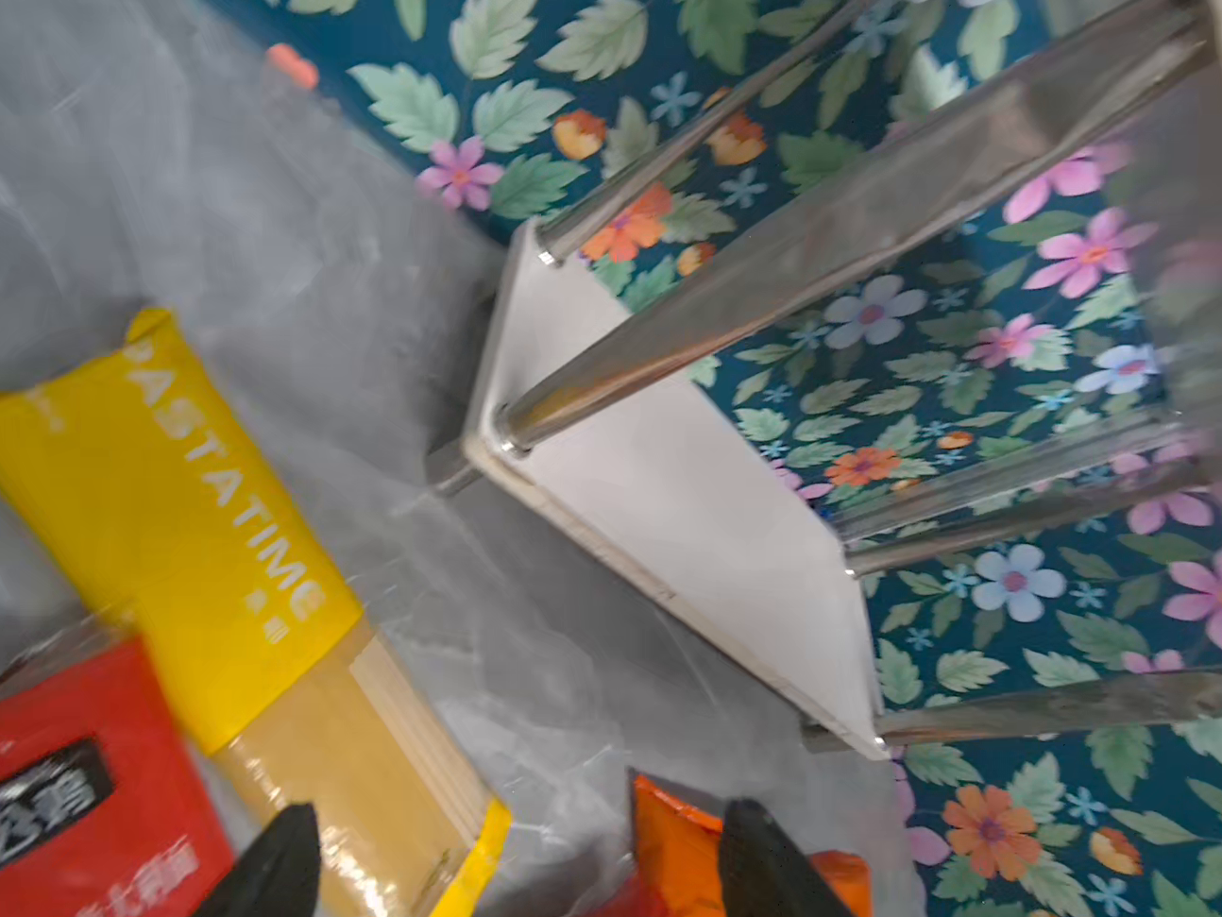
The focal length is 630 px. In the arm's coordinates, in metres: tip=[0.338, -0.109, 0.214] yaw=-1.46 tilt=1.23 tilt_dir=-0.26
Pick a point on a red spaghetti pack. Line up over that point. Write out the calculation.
Red spaghetti pack: pixel (25, 850)
Where the gripper would land: (136, 889)
Gap right in the image ≈ -0.033 m
Gap up in the image ≈ 0.008 m
Image right, in the arm's axes = (cos(yaw), sin(yaw)) = (cos(-1.46), sin(-1.46)) = (0.111, -0.994)
Image up, in the arm's axes = (-sin(yaw), cos(yaw)) = (0.994, 0.111)
Move = gap right × image right + gap up × image up = -0.033 × (0.111, -0.994) + 0.008 × (0.994, 0.111) = (0.004, 0.034) m
Target = tip + move = (0.338, -0.109) + (0.004, 0.034) = (0.342, -0.075) m
Length of the move = √(0.004² + 0.034²) = 0.034 m
Lined up already (within 0.02 m)? 0.034 ≥ 0.02, so no
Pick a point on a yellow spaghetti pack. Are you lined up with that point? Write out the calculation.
Yellow spaghetti pack: pixel (119, 456)
Where the gripper would land: (136, 889)
Gap right in the image ≈ -0.050 m
Gap up in the image ≈ 0.127 m
Image right, in the arm's axes = (cos(yaw), sin(yaw)) = (cos(-1.46), sin(-1.46)) = (0.111, -0.994)
Image up, in the arm's axes = (-sin(yaw), cos(yaw)) = (0.994, 0.111)
Move = gap right × image right + gap up × image up = -0.050 × (0.111, -0.994) + 0.127 × (0.994, 0.111) = (0.121, 0.064) m
Target = tip + move = (0.338, -0.109) + (0.121, 0.064) = (0.459, -0.045) m
Length of the move = √(0.121² + 0.064²) = 0.137 m
Lined up (within 0.02 m)? 0.137 ≥ 0.02, so no
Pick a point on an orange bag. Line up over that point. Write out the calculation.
Orange bag: pixel (673, 830)
Where the gripper would land: (136, 889)
Gap right in the image ≈ 0.291 m
Gap up in the image ≈ 0.037 m
Image right, in the arm's axes = (cos(yaw), sin(yaw)) = (cos(-1.46), sin(-1.46)) = (0.111, -0.994)
Image up, in the arm's axes = (-sin(yaw), cos(yaw)) = (0.994, 0.111)
Move = gap right × image right + gap up × image up = 0.291 × (0.111, -0.994) + 0.037 × (0.994, 0.111) = (0.069, -0.285) m
Target = tip + move = (0.338, -0.109) + (0.069, -0.285) = (0.407, -0.394) m
Length of the move = √(0.069² + (-0.285)²) = 0.293 m
Lined up already (within 0.02 m)? 0.293 ≥ 0.02, so no
